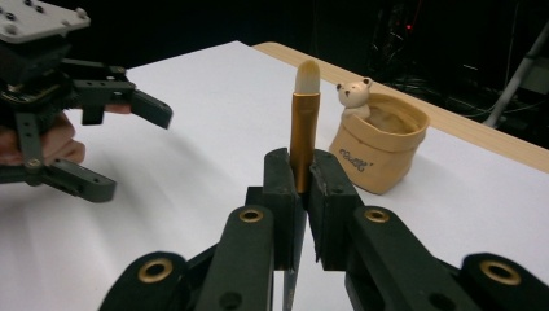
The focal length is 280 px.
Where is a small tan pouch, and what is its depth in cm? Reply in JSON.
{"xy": [376, 143], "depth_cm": 25.0}
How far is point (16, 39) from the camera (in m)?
0.175
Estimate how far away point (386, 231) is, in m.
0.062
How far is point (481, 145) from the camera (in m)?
0.383
